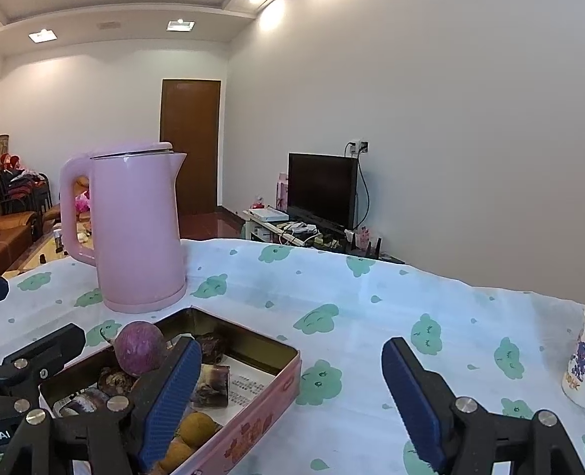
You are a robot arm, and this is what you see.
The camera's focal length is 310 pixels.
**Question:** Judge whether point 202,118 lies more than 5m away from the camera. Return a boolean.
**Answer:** false

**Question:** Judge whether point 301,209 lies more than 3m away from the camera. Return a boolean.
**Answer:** false

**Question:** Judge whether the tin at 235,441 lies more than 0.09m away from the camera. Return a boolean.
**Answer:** true

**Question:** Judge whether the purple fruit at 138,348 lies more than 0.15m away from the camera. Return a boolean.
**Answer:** true

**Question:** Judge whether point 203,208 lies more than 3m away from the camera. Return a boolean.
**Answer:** true

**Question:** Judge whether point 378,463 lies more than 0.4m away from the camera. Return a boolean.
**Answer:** false

